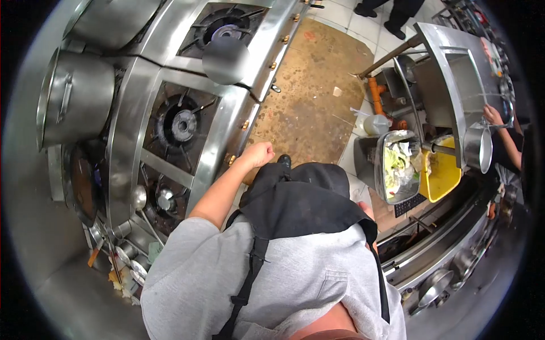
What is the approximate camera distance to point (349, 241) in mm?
262

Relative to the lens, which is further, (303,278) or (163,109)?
(163,109)

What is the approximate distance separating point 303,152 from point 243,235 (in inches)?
44.50

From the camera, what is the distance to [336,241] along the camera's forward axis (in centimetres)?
25.6

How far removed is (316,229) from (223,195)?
0.794ft

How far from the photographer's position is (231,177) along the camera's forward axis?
0.442m

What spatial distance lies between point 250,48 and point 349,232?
24.41 inches

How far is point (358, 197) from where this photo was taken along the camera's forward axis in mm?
1271

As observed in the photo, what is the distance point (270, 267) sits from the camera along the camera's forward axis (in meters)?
0.176

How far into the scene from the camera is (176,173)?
59.5 centimetres

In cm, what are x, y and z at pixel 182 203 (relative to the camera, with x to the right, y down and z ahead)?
(-34.5, 13.6, 62.6)

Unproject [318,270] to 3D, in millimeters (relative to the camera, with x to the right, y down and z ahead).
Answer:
(63, 130, 189)

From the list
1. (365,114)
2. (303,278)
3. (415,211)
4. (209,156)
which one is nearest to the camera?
(303,278)

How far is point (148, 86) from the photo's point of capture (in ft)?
1.726

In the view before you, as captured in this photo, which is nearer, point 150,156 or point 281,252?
point 281,252

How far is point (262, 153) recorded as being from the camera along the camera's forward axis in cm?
53.8

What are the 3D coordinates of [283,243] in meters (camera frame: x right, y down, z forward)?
(0.019, 0.096, 0.211)

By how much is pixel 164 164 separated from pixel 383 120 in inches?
50.74

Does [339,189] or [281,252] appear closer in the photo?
[281,252]

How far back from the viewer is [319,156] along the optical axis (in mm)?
1276

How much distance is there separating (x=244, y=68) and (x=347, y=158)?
3.413ft

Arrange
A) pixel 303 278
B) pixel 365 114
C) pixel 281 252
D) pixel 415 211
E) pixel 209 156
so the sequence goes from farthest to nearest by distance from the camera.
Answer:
pixel 415 211 > pixel 365 114 > pixel 209 156 > pixel 281 252 > pixel 303 278

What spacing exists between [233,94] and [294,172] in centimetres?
37.2
